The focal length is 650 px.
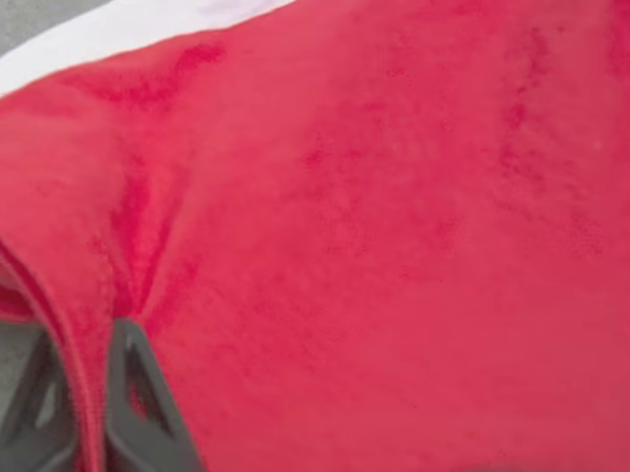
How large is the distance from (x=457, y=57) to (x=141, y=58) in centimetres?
9.5

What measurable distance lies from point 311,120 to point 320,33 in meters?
0.03

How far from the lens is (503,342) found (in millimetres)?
170

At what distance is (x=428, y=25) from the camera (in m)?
0.22

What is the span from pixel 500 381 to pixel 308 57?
0.335 feet

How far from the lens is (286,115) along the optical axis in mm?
185

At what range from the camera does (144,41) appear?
18.9cm

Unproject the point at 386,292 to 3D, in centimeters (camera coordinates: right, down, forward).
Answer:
(1.6, 1.4, 16.8)

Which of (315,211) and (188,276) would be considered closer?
(188,276)

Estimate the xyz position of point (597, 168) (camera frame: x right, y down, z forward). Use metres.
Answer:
(0.074, -0.017, 0.207)

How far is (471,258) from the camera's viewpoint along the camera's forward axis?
0.18m

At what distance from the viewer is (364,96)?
0.20m

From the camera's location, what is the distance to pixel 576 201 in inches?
7.90

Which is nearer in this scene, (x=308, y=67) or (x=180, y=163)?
(x=180, y=163)

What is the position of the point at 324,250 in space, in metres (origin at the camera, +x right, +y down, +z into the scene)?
(0.002, 0.004, 0.168)

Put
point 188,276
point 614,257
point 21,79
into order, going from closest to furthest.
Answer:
point 188,276, point 21,79, point 614,257

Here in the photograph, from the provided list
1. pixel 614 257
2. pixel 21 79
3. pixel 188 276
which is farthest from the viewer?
pixel 614 257

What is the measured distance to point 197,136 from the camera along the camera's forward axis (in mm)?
171

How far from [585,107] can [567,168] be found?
23mm

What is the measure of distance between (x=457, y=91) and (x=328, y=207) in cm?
6.0

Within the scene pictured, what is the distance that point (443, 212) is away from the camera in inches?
7.38

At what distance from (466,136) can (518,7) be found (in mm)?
58
